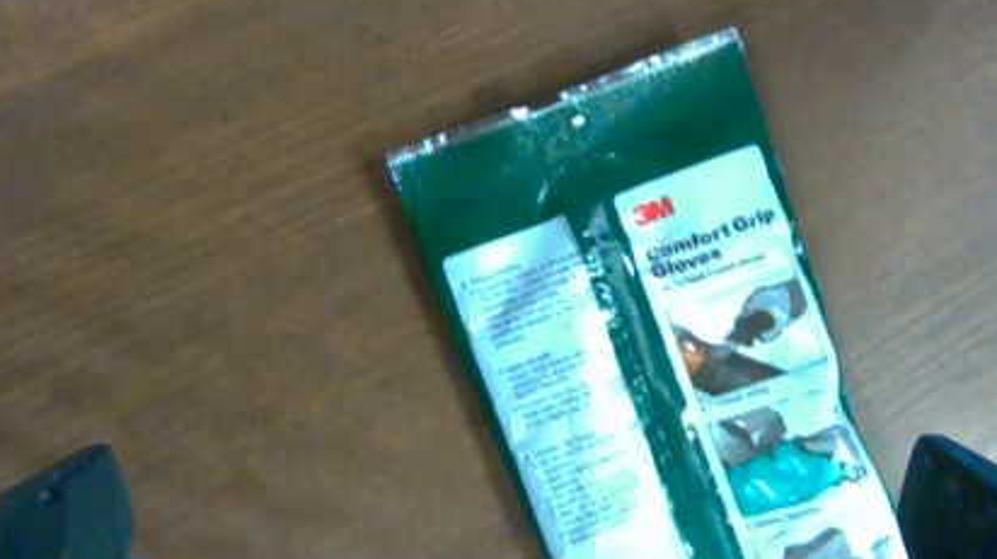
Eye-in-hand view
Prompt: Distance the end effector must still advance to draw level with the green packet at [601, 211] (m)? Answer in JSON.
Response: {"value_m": 0.202}

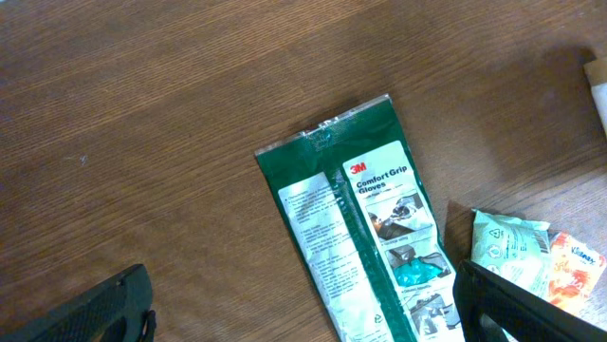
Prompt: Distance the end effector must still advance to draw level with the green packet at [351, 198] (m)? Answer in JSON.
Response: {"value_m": 0.189}

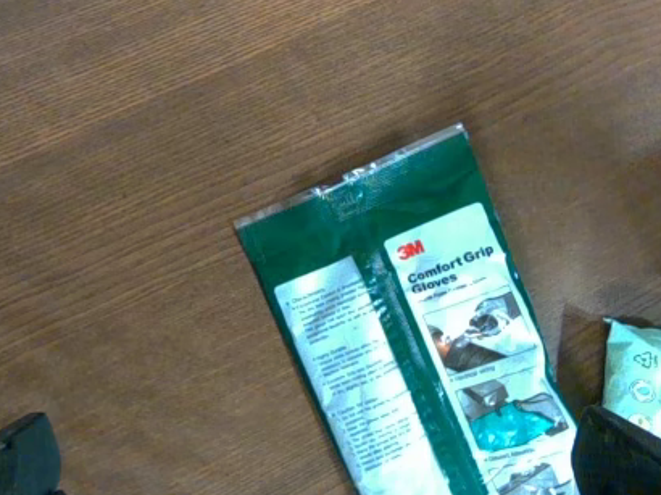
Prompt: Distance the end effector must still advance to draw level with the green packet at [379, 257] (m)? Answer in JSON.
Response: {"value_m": 0.201}

